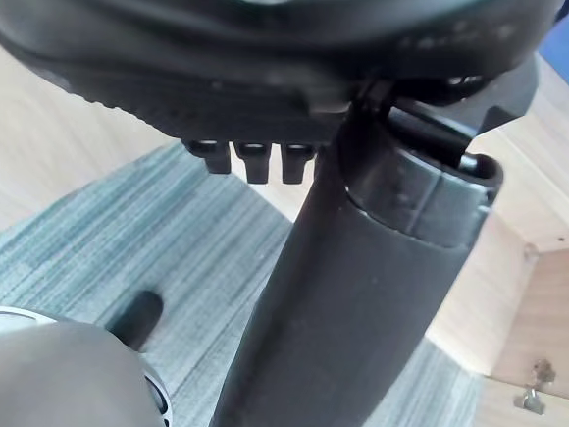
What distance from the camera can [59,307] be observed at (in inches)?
20.42

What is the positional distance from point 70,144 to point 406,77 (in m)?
0.501

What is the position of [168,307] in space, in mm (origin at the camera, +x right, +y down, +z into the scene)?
(-218, 178, 557)

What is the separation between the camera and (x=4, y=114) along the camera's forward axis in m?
0.327

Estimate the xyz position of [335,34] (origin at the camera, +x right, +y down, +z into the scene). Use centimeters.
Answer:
(0.7, -2.3, 3.9)

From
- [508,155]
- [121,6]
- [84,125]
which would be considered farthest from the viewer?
[84,125]

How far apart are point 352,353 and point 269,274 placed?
1.885 feet

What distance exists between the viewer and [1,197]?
1.394ft

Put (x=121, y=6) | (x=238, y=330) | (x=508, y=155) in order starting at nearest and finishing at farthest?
(x=121, y=6)
(x=508, y=155)
(x=238, y=330)

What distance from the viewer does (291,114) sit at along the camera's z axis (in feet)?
0.200

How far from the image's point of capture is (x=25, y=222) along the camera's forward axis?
1.767 feet

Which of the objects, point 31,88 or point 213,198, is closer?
point 31,88

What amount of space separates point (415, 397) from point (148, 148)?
0.763 metres

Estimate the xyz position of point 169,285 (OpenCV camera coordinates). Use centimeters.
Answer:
(-22.0, 13.8, 56.8)

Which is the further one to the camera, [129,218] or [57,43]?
[129,218]

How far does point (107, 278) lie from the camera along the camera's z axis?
0.547 m

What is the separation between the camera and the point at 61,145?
0.419 metres

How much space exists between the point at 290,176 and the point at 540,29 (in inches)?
4.42

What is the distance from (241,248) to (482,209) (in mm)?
591

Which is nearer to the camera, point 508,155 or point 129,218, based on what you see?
point 508,155

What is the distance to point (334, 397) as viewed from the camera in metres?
0.057

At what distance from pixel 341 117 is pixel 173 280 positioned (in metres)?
0.578

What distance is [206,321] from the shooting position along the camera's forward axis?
567mm
